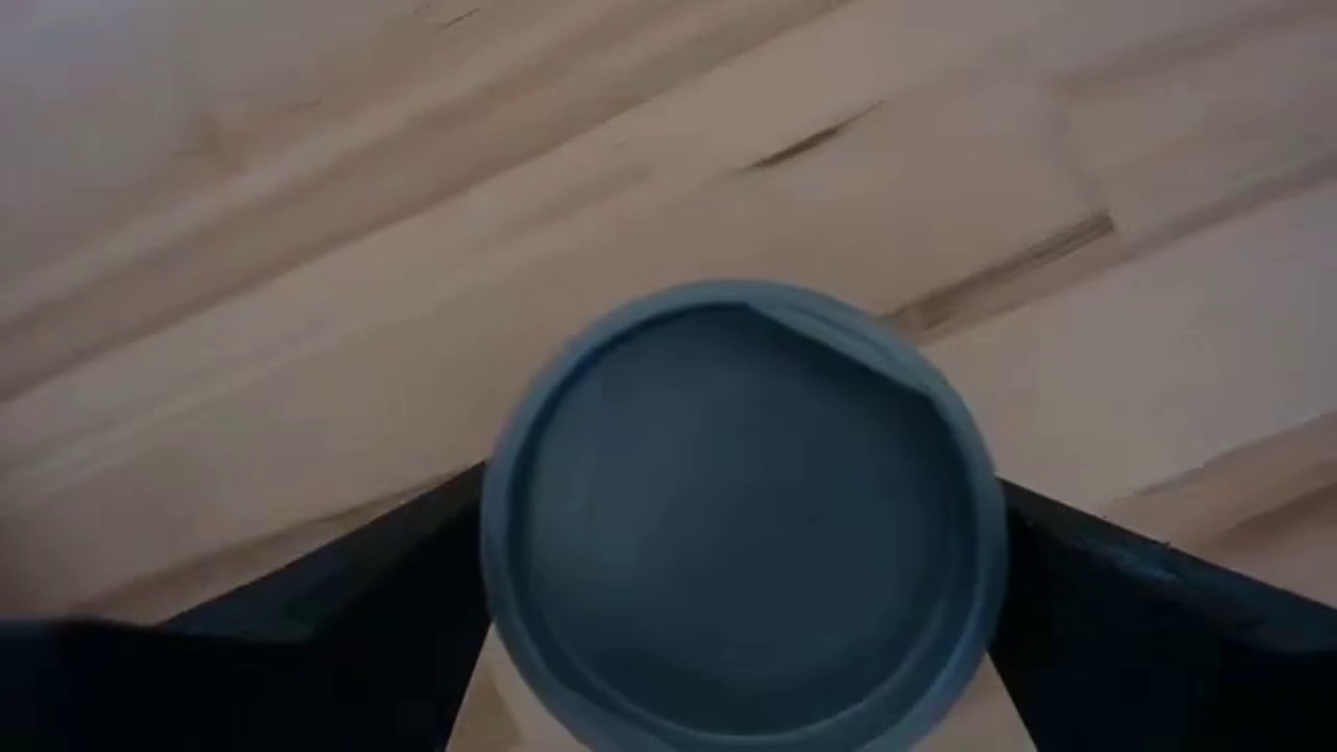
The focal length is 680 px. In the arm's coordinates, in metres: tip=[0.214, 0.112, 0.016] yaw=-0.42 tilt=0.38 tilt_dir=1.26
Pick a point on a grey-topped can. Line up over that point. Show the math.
Grey-topped can: pixel (742, 512)
Going straight down, the gripper lands at: (735, 500)
Offset right in the picture ≈ 0.000 m
Offset up in the picture ≈ 0.001 m
Picture right, in the arm's axes = (cos(yaw), sin(yaw)) = (cos(-0.42), sin(-0.42)) = (0.913, -0.408)
Picture up, in the arm's axes = (-sin(yaw), cos(yaw)) = (0.408, 0.913)
Move = offset right * picture right + offset up * picture up = 0.000 * (0.913, -0.408) + 0.001 * (0.408, 0.913) = (0.000, 0.001) m
Goal = tip + move = (0.214, 0.112) + (0.000, 0.001) = (0.214, 0.113) m
Length of the move = sqrt(0.000^2 + 0.001^2) = 0.001 m
Lined up before moving (within 0.02 m)? 0.001 < 0.02, so yes
